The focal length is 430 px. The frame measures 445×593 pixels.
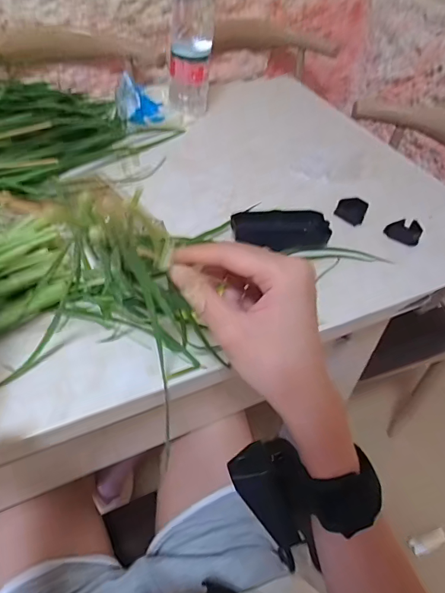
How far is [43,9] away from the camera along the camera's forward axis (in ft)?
3.613

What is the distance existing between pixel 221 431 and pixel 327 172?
403 millimetres

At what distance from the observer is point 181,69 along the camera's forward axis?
2.174ft

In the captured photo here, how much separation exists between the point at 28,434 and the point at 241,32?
54.82 inches

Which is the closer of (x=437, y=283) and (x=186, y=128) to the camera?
(x=437, y=283)

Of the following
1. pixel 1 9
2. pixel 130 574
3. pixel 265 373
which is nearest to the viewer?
pixel 265 373

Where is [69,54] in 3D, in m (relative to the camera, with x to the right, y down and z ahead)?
(-0.411, -0.650, 1.140)

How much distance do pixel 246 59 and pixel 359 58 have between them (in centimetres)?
40.9

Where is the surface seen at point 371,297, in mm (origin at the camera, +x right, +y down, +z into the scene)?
(158, 1, 451)

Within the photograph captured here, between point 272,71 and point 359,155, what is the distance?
3.044ft

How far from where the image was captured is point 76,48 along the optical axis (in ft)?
3.703

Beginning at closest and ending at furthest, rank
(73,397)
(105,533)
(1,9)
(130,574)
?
(73,397) → (130,574) → (105,533) → (1,9)

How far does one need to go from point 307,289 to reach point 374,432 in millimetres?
1215

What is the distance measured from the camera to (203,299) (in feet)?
0.830

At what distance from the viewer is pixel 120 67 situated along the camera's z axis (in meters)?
1.298

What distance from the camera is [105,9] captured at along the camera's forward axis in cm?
116.2

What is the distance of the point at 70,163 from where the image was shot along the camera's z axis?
583 mm

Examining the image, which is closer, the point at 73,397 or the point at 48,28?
the point at 73,397

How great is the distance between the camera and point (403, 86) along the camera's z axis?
1.329 metres

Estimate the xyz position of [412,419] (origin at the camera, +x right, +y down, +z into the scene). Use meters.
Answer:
(0.580, 0.375, 1.296)

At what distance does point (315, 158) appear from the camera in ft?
2.177

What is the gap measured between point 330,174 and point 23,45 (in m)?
0.969

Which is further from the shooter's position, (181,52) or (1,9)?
(1,9)
